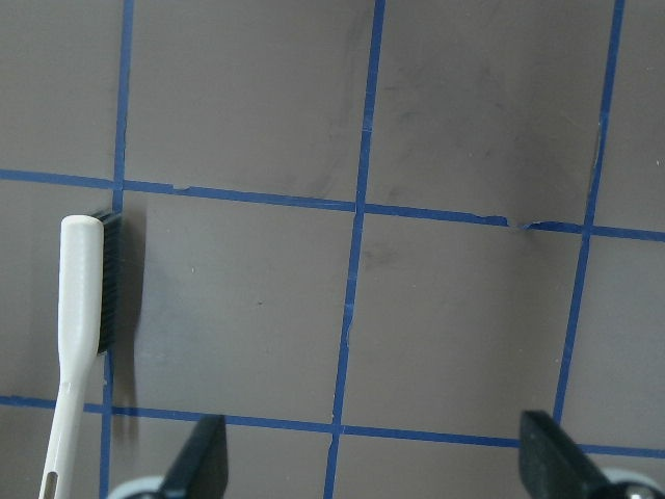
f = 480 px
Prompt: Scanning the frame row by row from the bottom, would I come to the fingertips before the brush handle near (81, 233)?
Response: Yes.

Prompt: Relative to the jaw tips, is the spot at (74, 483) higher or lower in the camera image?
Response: The spot at (74, 483) is lower in the camera image.

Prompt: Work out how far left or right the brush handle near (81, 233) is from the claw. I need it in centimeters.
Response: Best guess: 24.1cm to the left.

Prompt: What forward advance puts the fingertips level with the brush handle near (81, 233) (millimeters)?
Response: Still 279mm.

